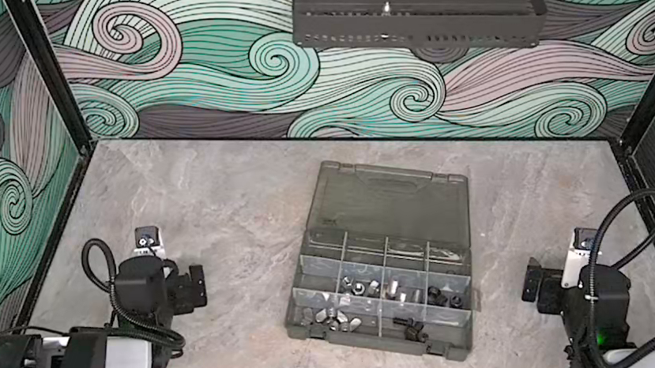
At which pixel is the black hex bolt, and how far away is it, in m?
(413, 332), 0.934 m
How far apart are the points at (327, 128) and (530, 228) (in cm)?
46.9
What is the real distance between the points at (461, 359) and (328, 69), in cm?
59.7
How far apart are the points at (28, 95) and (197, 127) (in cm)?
32.5
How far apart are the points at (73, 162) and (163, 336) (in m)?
0.652
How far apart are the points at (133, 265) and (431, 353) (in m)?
0.472
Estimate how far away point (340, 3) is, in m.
0.965
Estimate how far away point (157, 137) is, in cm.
125.6
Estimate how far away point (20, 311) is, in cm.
103.1
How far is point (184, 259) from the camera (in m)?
1.050
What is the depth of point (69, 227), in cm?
109.2
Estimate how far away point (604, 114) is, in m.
1.236
